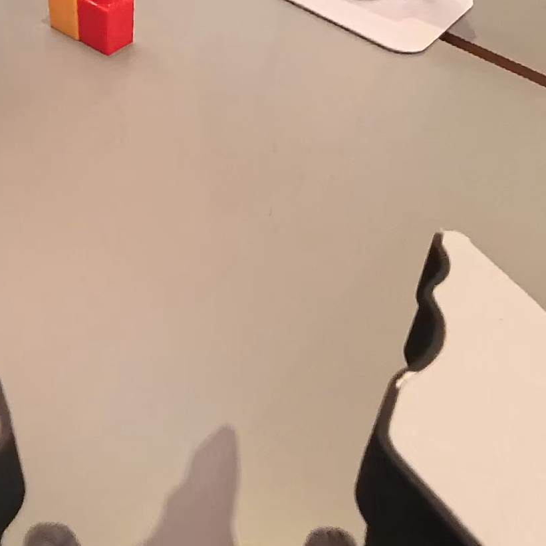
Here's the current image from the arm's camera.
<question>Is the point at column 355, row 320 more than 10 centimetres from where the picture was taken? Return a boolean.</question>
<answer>true</answer>
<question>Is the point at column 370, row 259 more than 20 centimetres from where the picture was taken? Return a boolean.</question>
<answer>true</answer>
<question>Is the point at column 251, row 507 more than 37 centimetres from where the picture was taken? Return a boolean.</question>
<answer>false</answer>
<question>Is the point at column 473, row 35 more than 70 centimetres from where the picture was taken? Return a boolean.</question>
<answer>false</answer>
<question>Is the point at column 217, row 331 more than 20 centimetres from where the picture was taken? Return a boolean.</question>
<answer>true</answer>
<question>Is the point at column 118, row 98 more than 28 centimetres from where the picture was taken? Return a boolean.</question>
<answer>true</answer>
